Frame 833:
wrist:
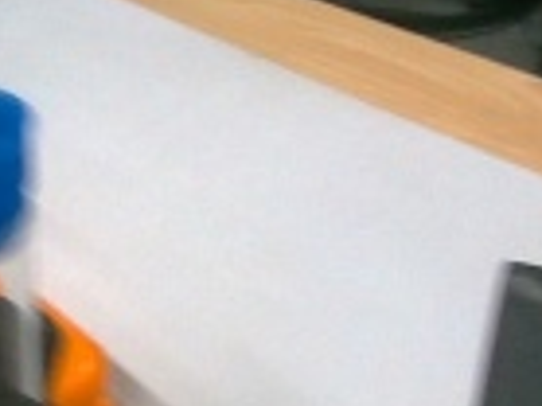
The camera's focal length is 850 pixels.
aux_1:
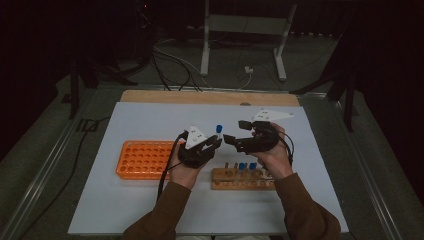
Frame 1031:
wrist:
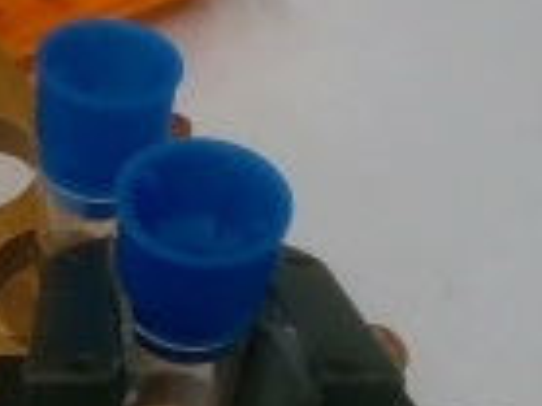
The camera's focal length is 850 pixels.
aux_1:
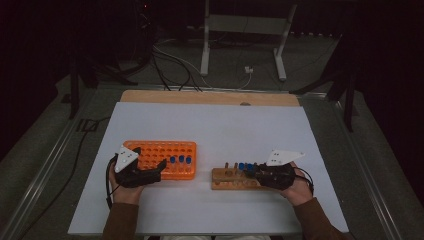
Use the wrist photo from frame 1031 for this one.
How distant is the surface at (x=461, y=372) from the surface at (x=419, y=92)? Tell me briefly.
I'd say 0.104 metres.
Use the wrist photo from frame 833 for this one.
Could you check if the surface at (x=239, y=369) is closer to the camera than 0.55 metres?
yes
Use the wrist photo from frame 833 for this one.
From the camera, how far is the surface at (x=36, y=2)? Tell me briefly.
Approximately 0.563 metres.
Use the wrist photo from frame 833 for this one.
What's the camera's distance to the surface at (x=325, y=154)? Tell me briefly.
0.431 metres, roughly.
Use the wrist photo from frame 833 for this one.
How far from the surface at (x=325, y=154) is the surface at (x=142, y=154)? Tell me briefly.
Approximately 0.091 metres.
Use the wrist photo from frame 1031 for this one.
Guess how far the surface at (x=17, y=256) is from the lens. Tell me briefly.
Depth: 0.126 metres.
